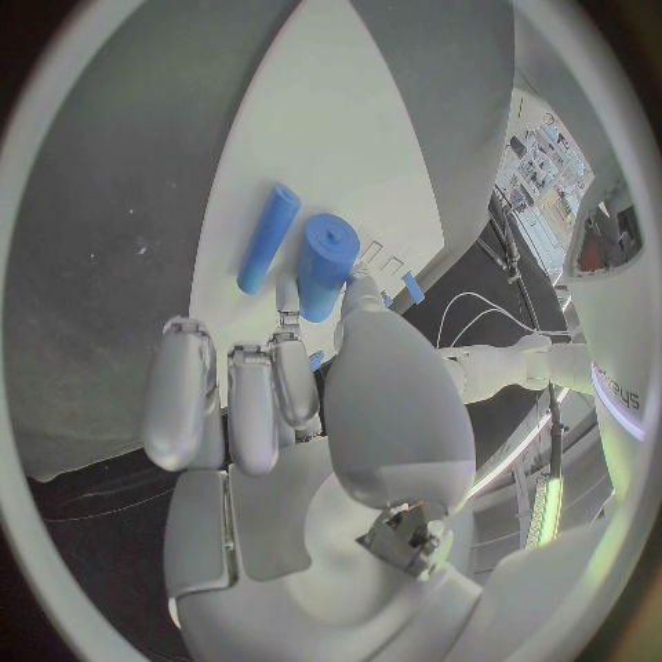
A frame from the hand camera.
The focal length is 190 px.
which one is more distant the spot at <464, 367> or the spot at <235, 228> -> spot at <464, 367>
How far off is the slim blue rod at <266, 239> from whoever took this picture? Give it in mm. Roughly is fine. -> 79
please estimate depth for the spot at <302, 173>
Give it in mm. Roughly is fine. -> 76
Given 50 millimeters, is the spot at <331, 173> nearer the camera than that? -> No.
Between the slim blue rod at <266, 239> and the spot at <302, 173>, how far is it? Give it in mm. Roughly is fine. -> 31
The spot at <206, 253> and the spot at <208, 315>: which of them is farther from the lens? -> spot at <208, 315>
